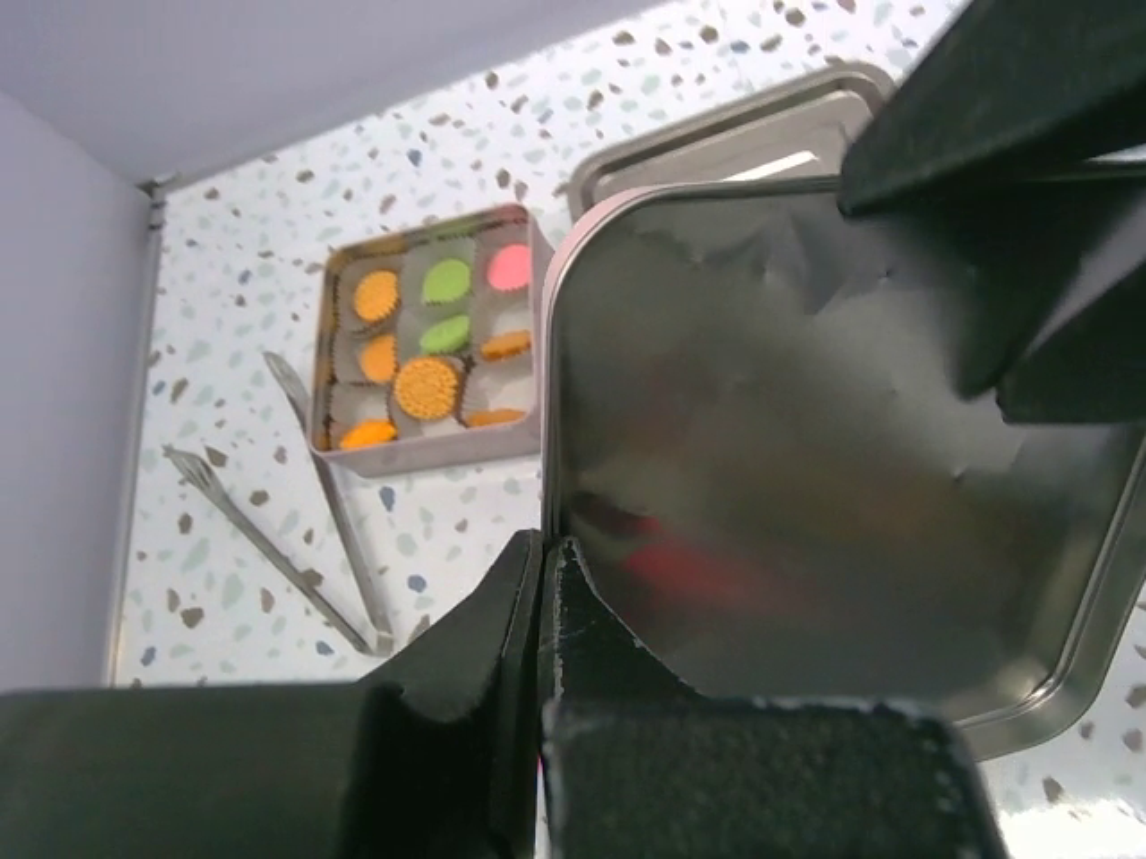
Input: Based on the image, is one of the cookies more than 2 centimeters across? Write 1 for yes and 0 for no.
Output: 1
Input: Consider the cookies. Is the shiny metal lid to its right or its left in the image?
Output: right
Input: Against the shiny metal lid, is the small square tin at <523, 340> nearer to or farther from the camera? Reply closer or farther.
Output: farther
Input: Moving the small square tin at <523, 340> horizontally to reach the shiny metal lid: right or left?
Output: right
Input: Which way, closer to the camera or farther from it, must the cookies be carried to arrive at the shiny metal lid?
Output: closer
